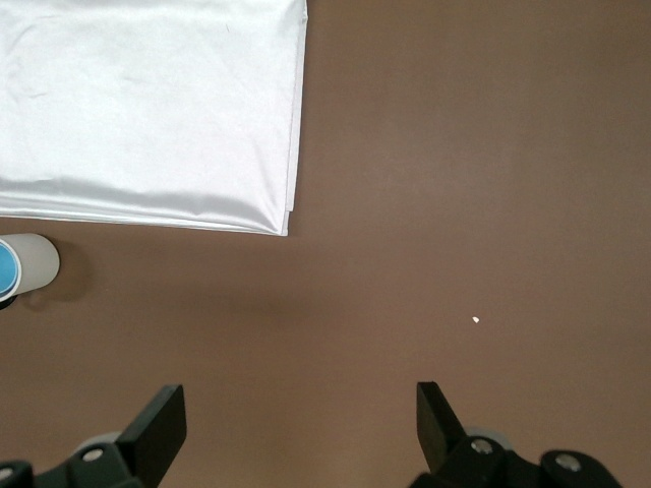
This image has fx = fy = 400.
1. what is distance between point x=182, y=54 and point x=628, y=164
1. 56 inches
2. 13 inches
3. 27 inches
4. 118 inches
3
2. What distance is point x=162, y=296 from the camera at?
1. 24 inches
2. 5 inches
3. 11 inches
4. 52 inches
1
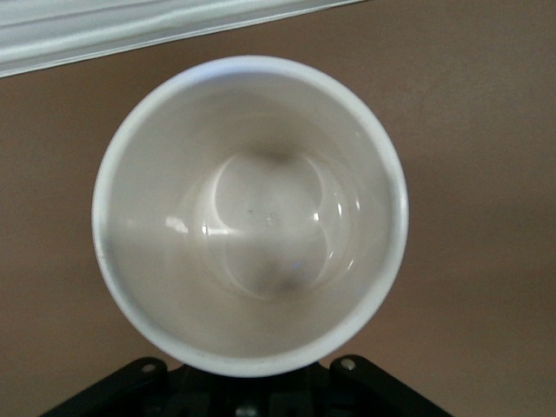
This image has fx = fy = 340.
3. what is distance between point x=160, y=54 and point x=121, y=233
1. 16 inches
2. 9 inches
2
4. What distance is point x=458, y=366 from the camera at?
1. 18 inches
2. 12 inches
2
